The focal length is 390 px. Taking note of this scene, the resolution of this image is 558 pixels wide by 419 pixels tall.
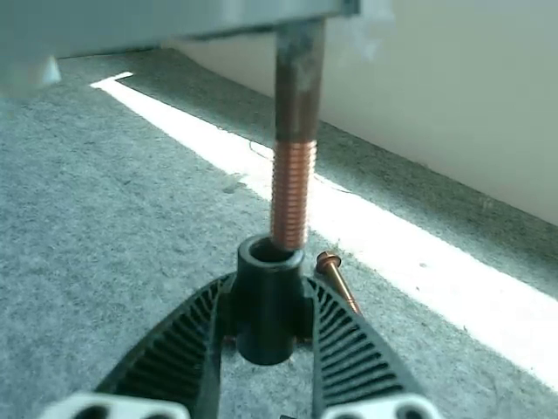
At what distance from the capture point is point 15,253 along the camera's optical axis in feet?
0.92

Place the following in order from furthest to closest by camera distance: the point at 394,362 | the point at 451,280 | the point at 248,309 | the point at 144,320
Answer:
the point at 451,280, the point at 144,320, the point at 248,309, the point at 394,362

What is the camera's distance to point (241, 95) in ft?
1.95

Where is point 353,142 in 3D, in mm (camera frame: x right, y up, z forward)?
(85, 88, 514)

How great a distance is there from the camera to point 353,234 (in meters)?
0.35

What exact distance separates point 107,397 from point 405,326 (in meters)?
0.24

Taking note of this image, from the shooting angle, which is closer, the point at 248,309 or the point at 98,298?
the point at 248,309

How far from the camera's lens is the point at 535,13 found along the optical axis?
362mm

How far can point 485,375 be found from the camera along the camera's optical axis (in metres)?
0.25

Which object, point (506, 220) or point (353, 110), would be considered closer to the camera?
point (506, 220)

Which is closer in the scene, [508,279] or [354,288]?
[354,288]

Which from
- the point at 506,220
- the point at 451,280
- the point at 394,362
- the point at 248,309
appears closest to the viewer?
the point at 394,362

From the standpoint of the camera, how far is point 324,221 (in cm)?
36.4

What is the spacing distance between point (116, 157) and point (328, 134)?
0.26m

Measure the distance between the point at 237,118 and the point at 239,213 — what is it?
213 mm

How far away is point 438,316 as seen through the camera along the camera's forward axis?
289mm

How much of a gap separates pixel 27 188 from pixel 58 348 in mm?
177

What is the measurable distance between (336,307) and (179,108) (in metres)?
0.47

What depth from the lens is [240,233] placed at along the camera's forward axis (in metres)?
0.33

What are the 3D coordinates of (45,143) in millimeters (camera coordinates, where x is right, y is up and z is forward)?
(-250, 68, 405)

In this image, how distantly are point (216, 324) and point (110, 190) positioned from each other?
294mm

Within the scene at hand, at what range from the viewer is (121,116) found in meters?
0.48

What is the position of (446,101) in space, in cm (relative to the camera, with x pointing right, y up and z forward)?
(17.8, 12.2, 44.5)
